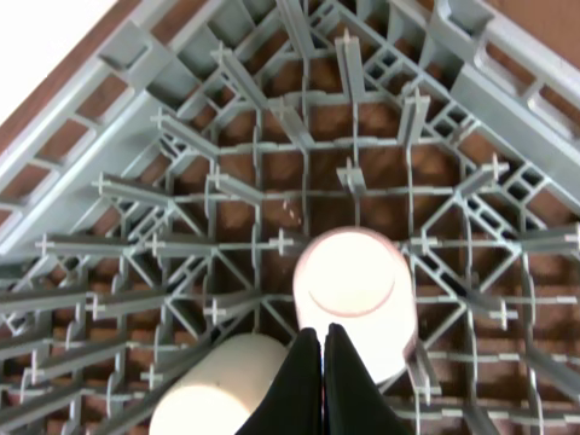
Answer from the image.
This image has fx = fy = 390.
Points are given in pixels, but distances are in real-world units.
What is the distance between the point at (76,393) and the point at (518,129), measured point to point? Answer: 14.8 in
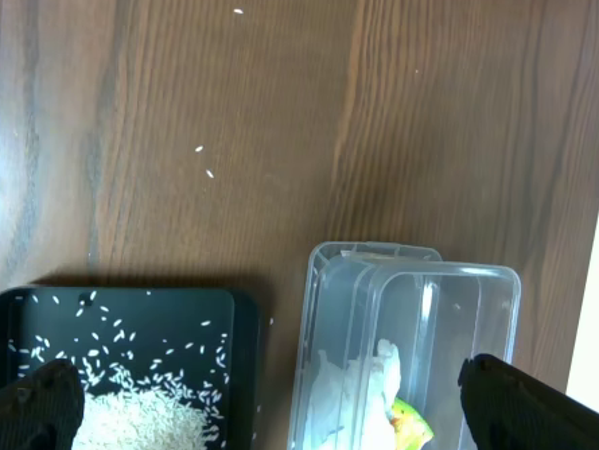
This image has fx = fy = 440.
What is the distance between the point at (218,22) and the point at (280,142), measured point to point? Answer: 4.2 in
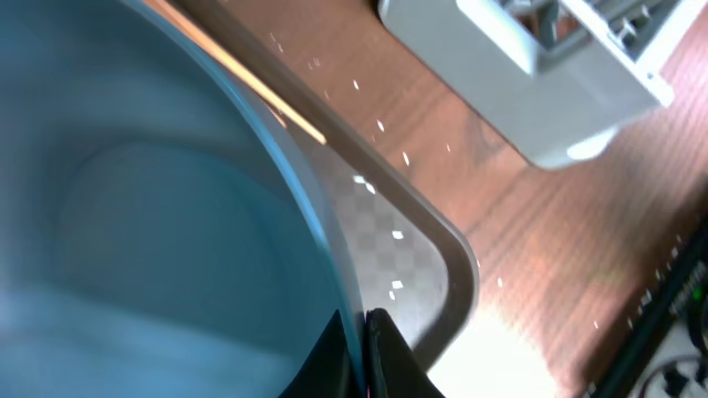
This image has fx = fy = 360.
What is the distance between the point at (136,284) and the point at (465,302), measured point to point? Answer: 7.3 in
